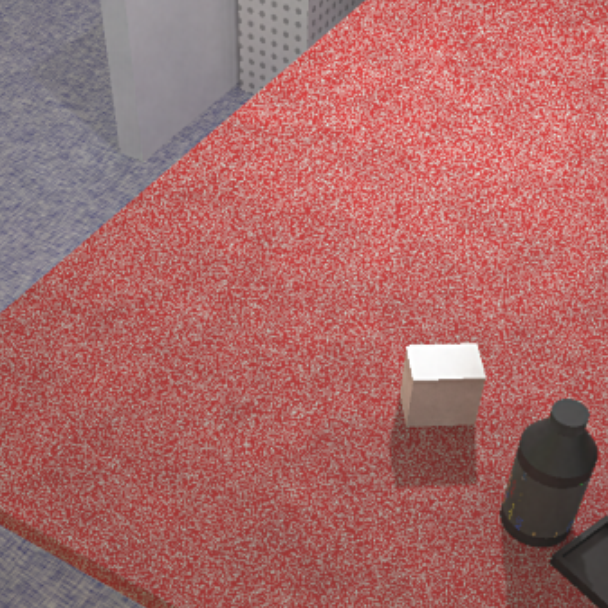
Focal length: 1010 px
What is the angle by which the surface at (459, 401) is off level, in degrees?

90

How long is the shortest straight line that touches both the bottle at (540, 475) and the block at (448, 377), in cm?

8.7

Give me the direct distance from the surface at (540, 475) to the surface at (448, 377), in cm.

15.1

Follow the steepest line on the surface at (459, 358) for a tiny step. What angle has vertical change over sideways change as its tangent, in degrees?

0

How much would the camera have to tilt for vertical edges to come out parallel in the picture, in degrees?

42

